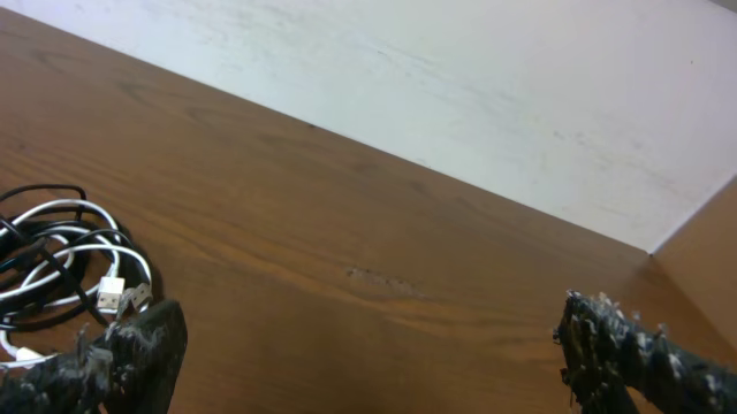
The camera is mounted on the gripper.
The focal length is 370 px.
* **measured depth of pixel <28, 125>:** 36 cm
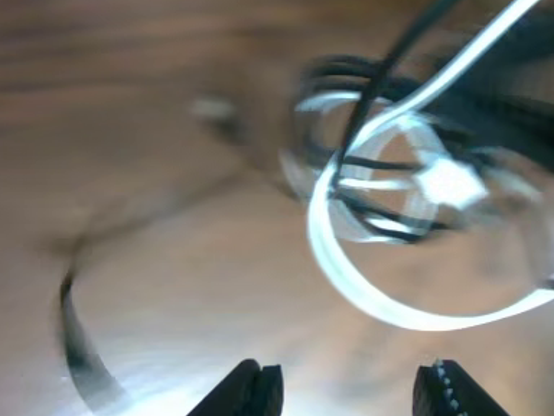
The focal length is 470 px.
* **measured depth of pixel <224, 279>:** 28 cm
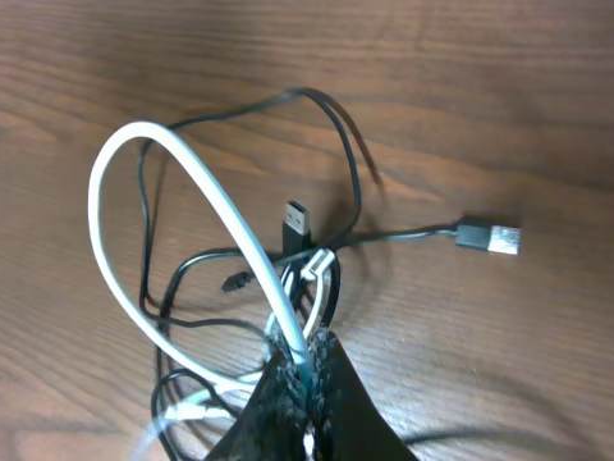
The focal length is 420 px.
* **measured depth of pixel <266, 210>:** 25 cm
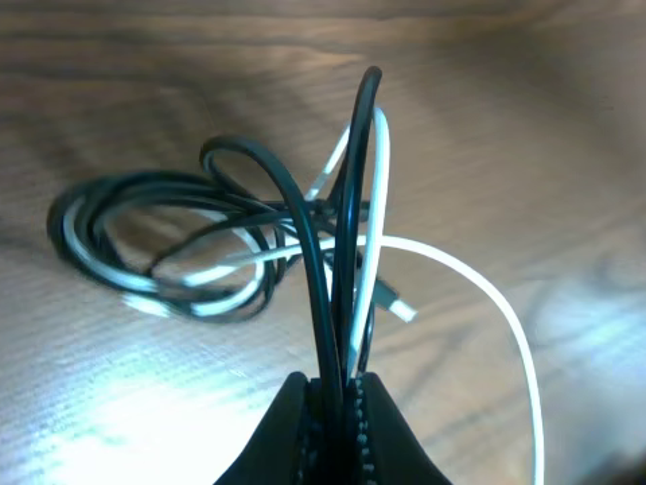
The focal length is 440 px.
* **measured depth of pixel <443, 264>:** 28 cm
